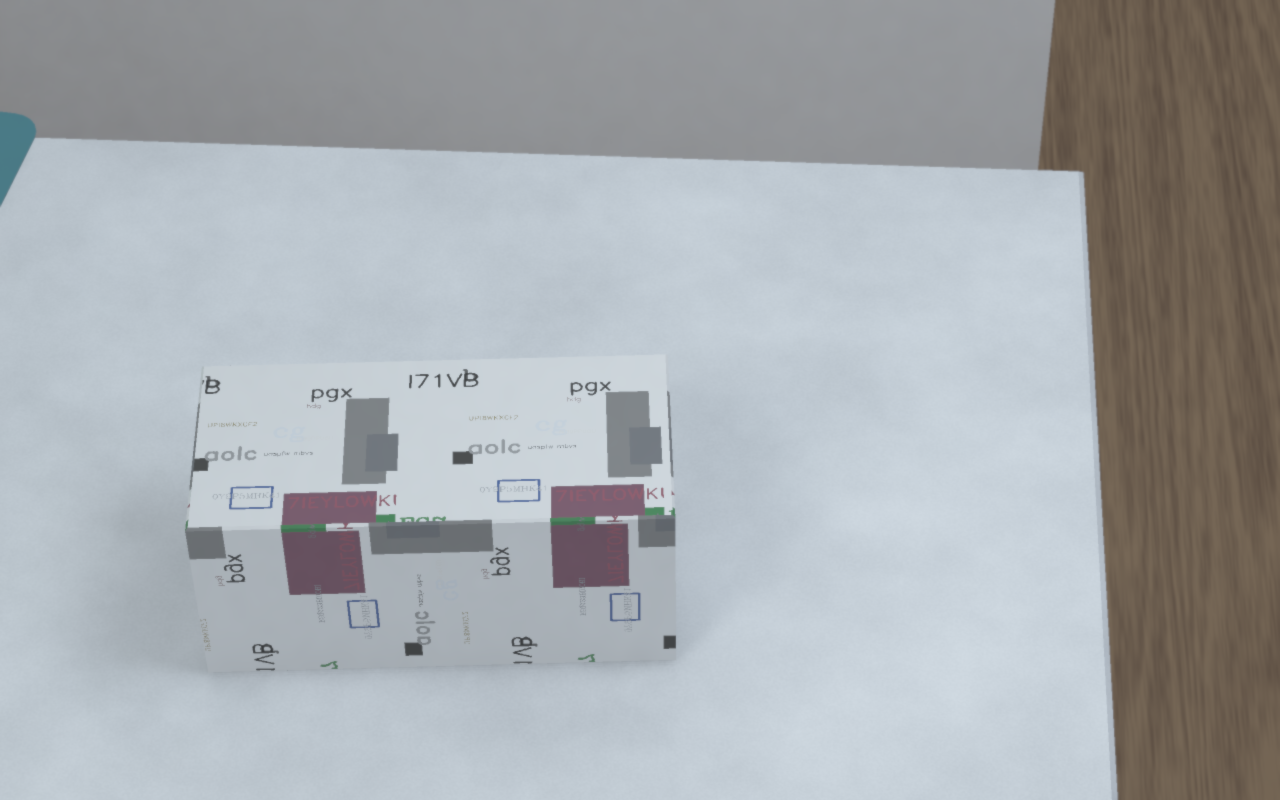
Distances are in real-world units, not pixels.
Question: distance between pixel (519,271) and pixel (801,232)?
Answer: 0.100 metres

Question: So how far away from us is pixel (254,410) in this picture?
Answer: 0.966 metres

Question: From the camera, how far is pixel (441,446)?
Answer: 0.955 metres

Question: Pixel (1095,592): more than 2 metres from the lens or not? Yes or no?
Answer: no

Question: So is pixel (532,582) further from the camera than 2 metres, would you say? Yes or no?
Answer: no

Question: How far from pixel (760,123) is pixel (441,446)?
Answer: 0.585 metres

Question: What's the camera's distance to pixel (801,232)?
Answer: 1.118 metres

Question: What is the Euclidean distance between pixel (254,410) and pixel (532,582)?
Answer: 0.100 metres

